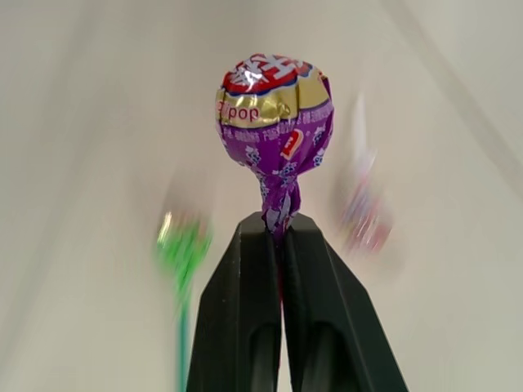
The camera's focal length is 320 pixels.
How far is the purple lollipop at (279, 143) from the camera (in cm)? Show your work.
Real span ≈ 2.8 cm
Opposite edges: (215, 112), (321, 163)
Apparent span = sqrt((321 - 215)^2 + (163 - 112)^2) = 118 px
Depth = focal length * real span / apparent span = 320 * 2.8 / 118 = 7.6 cm
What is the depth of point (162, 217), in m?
0.170
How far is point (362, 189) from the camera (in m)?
0.188
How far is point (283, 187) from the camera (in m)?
0.078
